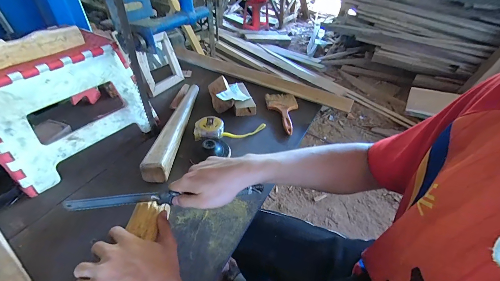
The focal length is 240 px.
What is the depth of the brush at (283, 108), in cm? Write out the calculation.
Opposite edges: (265, 94), (292, 130)
Actual size parallel to the image plane ≈ 12.9 cm
Size in pixels = √((292 − 265)² + (130 − 94)²) = 45 px
Depth = focal length × actual size / size in pixels = 240 × 12.9 / 45 = 68.8 cm
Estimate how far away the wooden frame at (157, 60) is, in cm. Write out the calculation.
Opposite edges: (153, 35), (173, 86)
Actual size parallel to the image plane ≈ 16.6 cm
Size in pixels = √((173 − 153)² + (86 − 35)²) = 55 px
Depth = focal length × actual size / size in pixels = 240 × 16.6 / 55 = 72.4 cm
